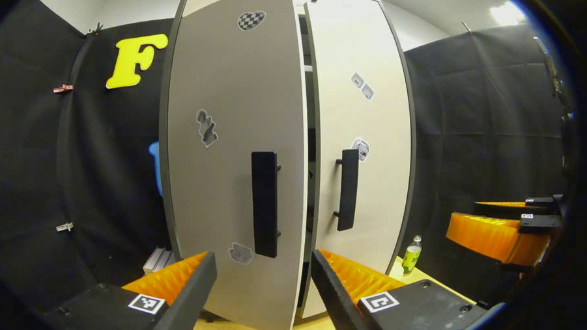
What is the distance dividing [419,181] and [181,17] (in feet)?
4.25

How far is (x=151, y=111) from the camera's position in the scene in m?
0.75

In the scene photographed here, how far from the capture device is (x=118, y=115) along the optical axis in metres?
0.67

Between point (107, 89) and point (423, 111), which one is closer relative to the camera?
point (107, 89)

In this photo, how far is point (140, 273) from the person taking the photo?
722 millimetres

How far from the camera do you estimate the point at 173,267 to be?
106 millimetres

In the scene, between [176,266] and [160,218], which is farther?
[160,218]

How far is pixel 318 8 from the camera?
0.28 m

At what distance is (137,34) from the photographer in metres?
0.65

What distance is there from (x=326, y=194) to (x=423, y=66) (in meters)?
1.20

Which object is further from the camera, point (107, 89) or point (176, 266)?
point (107, 89)

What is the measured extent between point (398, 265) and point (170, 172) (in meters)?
0.86

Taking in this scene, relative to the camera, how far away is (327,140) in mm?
294

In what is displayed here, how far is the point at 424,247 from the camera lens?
3.046 ft

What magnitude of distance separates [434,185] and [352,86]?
0.97 meters

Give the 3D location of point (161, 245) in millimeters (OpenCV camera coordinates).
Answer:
(-619, 456, 791)

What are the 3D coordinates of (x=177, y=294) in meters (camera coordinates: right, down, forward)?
(-0.058, 0.081, 0.078)
